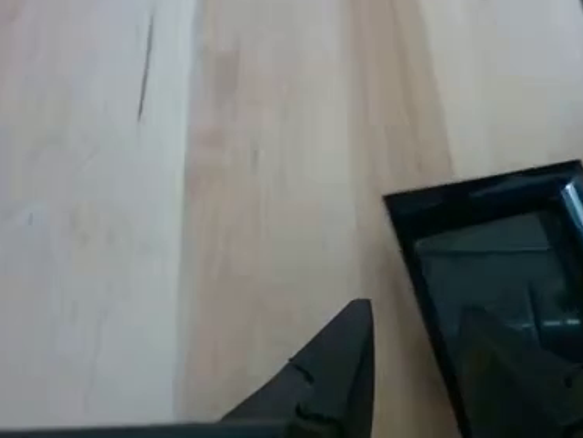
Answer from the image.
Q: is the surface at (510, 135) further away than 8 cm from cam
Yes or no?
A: Yes.
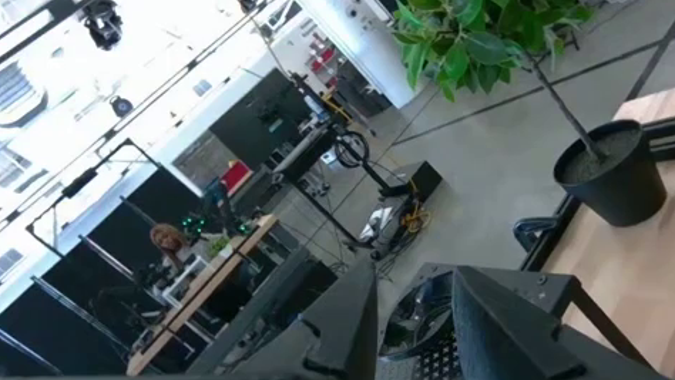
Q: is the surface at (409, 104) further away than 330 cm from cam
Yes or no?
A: Yes.
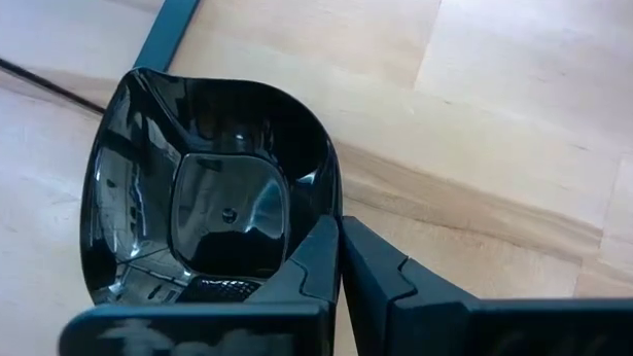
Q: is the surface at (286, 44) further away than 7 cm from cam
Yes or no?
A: Yes.
